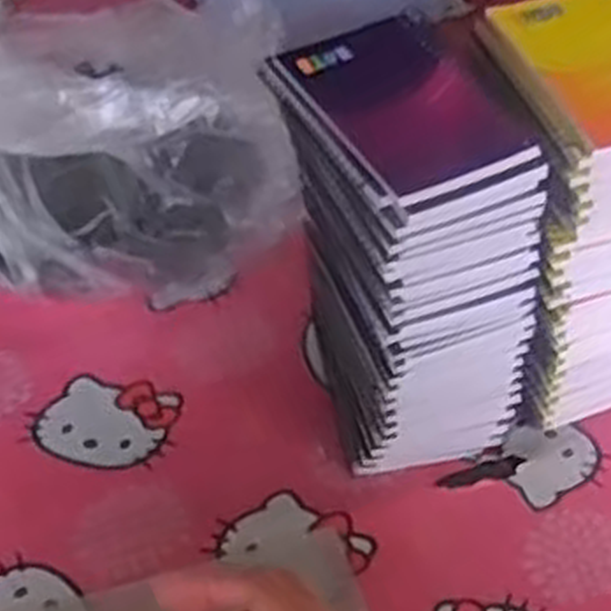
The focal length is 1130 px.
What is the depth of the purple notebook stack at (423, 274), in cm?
65.6
